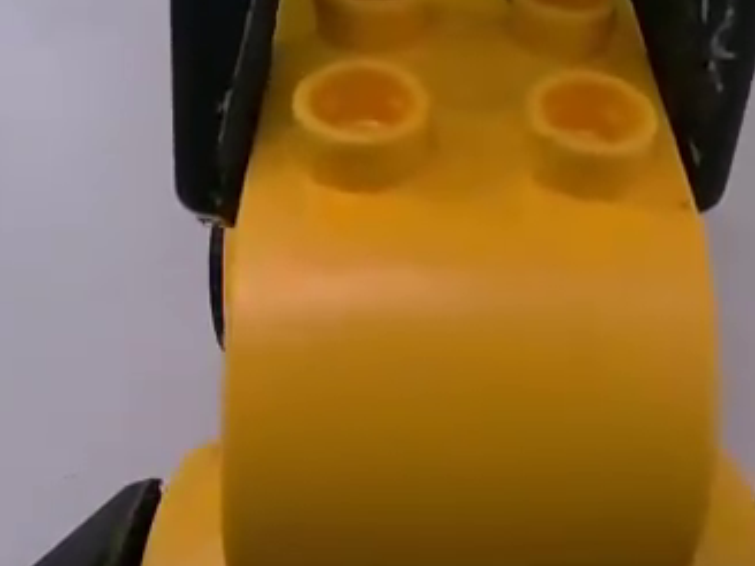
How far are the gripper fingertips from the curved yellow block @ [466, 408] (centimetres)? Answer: 4.1 centimeters.
